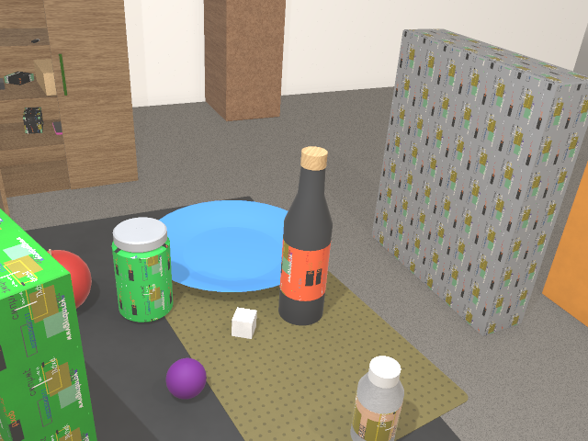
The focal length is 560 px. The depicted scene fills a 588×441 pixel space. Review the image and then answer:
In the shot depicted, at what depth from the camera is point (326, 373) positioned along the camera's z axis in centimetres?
65.3

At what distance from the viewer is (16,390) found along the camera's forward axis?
346 millimetres

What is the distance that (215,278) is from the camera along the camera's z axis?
0.80 m

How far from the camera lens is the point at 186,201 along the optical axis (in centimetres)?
240.4

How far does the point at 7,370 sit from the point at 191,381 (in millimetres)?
271

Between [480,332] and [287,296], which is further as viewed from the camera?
[480,332]

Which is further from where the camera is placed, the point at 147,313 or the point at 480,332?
the point at 480,332

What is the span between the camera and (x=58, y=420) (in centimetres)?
37.9

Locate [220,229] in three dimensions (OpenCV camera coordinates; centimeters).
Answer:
(-12.1, 1.4, 91.7)

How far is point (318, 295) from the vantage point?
71.0cm

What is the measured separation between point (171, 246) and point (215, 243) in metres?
0.07

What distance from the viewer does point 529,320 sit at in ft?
6.01

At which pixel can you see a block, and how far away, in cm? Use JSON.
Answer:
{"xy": [243, 322], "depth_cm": 68.7}

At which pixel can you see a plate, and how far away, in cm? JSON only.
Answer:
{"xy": [226, 245], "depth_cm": 87.5}

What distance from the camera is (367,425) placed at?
1.791ft

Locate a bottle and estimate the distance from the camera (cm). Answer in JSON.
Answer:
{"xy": [306, 244], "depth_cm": 66.5}

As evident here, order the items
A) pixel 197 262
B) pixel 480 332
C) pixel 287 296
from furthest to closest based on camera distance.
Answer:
pixel 480 332 → pixel 197 262 → pixel 287 296

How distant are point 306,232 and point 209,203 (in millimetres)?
335

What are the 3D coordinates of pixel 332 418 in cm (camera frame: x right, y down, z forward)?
(4.1, 21.2, 59.6)

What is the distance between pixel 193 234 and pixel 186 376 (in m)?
0.34

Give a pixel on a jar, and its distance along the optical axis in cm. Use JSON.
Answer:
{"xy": [142, 269], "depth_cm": 66.7}
